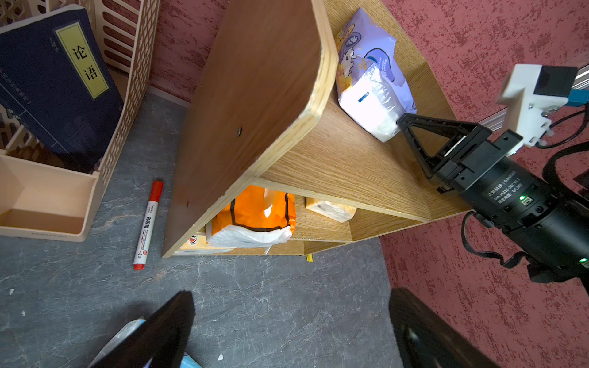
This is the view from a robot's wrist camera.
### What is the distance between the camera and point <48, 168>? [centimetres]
Approximately 25 centimetres.

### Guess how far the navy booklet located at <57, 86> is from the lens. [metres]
About 0.26 metres from the camera.

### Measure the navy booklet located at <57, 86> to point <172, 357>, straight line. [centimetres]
36 centimetres or so.

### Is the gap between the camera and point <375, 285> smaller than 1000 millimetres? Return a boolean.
True

